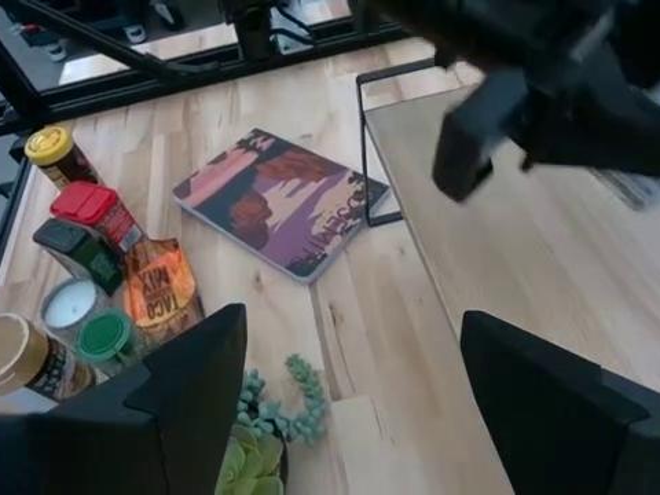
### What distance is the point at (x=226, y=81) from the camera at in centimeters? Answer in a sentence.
Along the camera's viewing axis, the point at (x=226, y=81) is 68 cm out.

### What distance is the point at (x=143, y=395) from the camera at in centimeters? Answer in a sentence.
Along the camera's viewing axis, the point at (x=143, y=395) is 6 cm out.

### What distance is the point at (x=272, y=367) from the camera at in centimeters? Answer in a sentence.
Along the camera's viewing axis, the point at (x=272, y=367) is 41 cm out.

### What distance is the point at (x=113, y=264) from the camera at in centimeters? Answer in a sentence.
Along the camera's viewing axis, the point at (x=113, y=264) is 46 cm out.

